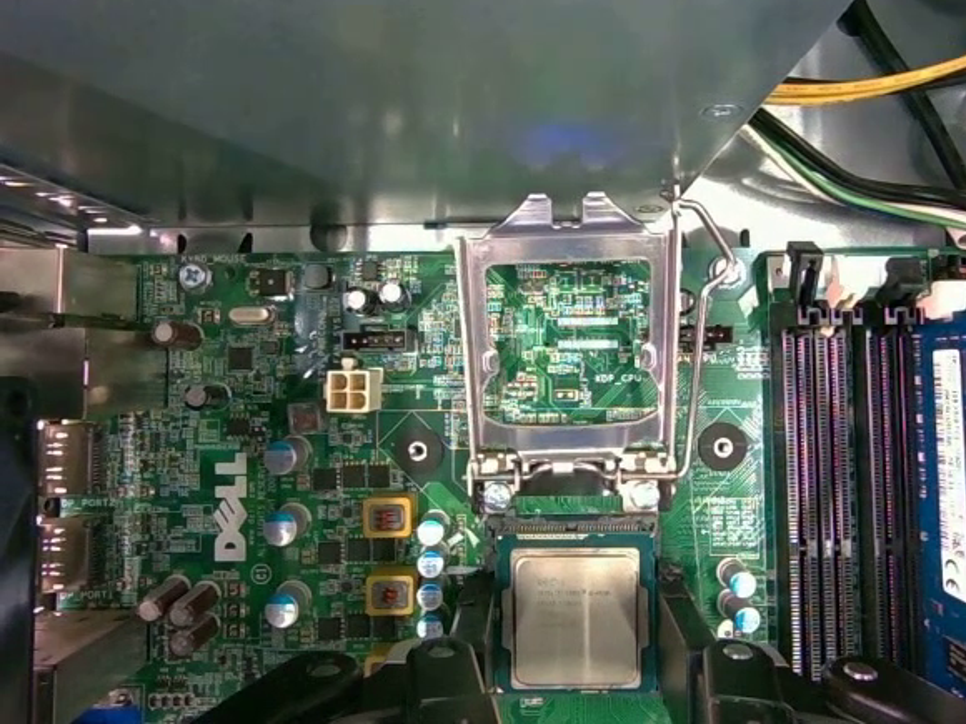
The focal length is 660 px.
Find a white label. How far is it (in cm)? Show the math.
Position in the image: (956, 575)
Edge pixels: (946, 350), (957, 597)
Size in the image = √((957 - 946)² + (597 - 350)²) = 247 px
True size ≈ 5.3 cm
Distance = focal length × true size / size in the image = 660 × 5.3 / 247 = 14.2 cm
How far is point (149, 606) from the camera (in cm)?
14.8
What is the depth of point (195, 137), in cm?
10.7
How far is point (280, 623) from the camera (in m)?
0.15
